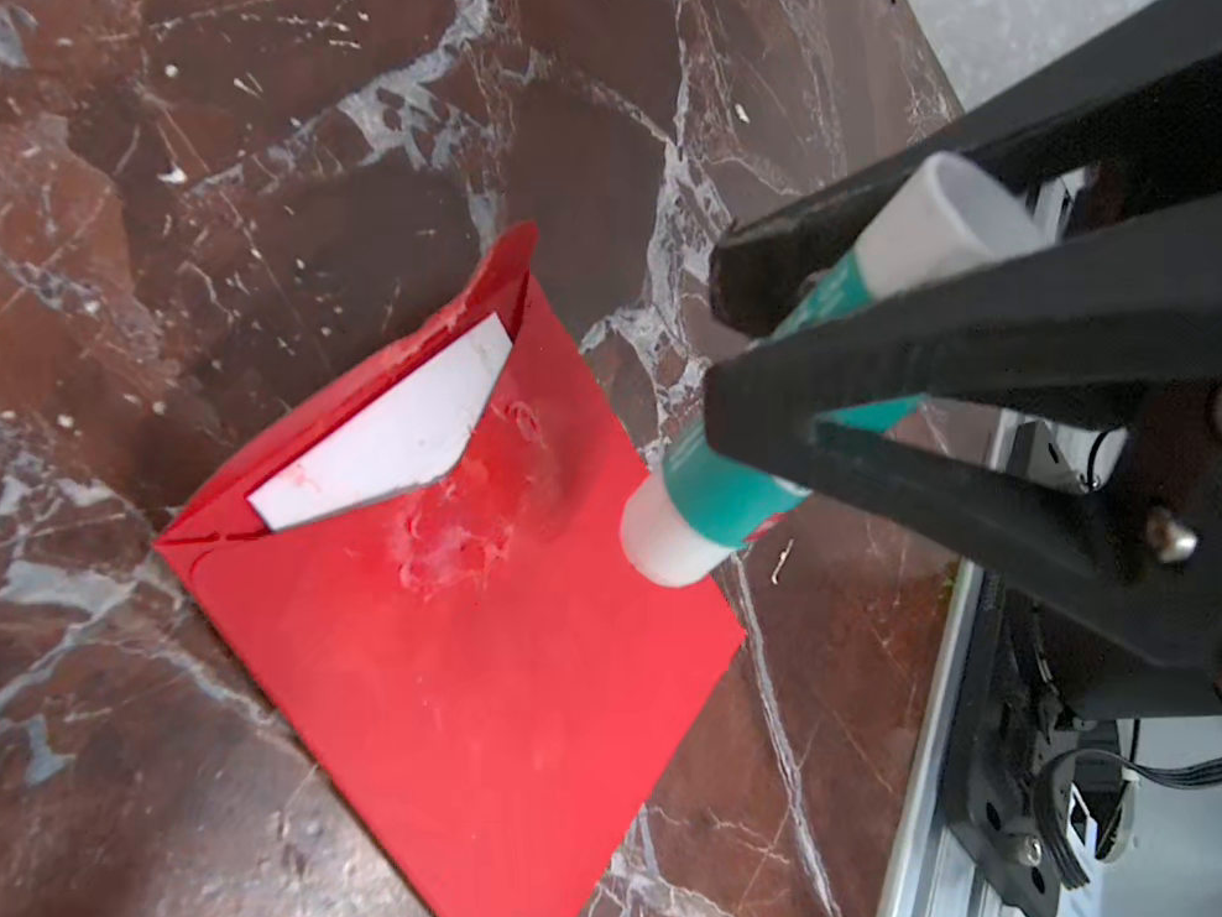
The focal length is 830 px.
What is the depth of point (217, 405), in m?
0.153
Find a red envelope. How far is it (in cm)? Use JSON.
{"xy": [491, 680], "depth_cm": 17.6}
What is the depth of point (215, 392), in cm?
15.4
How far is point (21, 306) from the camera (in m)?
0.136
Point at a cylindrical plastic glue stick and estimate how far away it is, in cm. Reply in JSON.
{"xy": [954, 220], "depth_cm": 10.7}
